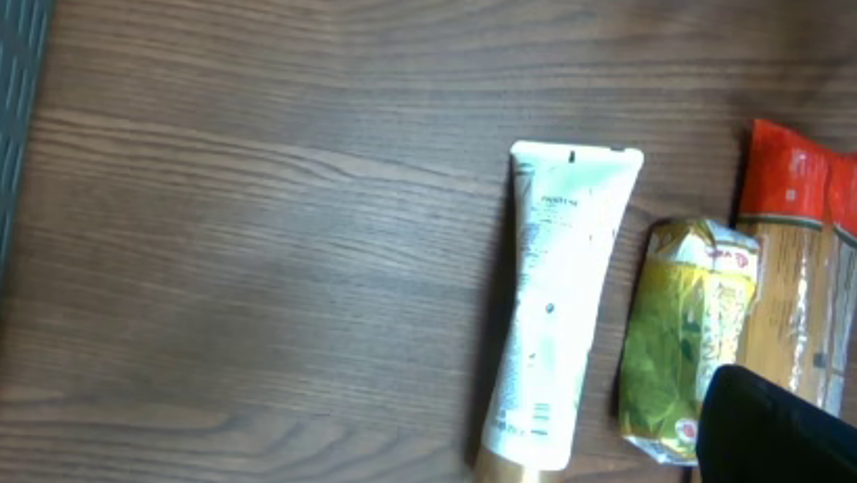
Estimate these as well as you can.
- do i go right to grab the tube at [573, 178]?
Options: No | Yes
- Yes
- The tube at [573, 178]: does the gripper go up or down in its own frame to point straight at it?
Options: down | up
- down
